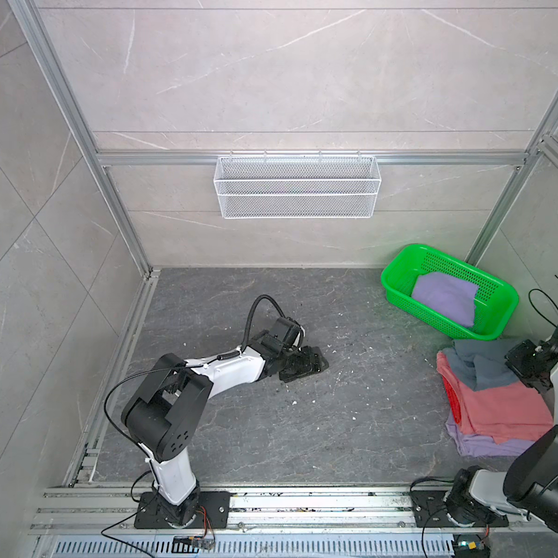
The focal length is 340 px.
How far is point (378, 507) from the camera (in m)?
0.765
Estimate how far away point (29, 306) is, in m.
0.738
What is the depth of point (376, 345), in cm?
102.6
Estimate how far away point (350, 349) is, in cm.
101.8
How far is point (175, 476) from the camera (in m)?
0.586
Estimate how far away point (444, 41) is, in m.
0.744
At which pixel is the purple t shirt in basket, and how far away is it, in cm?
(452, 299), 110.7 cm
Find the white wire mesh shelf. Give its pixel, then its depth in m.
(242, 183), 0.920 m
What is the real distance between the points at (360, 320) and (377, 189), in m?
0.410
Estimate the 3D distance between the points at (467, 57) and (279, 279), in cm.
78.3
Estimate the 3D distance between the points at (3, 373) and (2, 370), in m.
0.007
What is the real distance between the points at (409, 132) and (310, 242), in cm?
44.9
